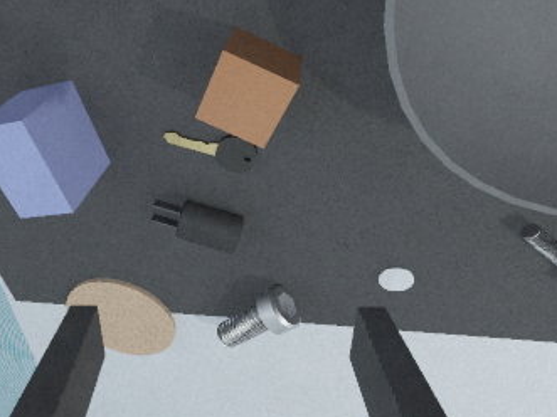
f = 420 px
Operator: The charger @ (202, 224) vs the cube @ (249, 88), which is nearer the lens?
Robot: The cube
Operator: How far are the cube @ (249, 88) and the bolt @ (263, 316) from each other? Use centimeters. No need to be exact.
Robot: 17 centimeters
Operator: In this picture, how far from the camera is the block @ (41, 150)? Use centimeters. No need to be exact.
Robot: 19 centimeters
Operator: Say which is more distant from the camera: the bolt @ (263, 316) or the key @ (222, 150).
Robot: The bolt
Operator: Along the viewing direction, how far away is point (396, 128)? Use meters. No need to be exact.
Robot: 0.23 meters
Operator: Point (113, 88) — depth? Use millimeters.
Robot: 221 millimeters
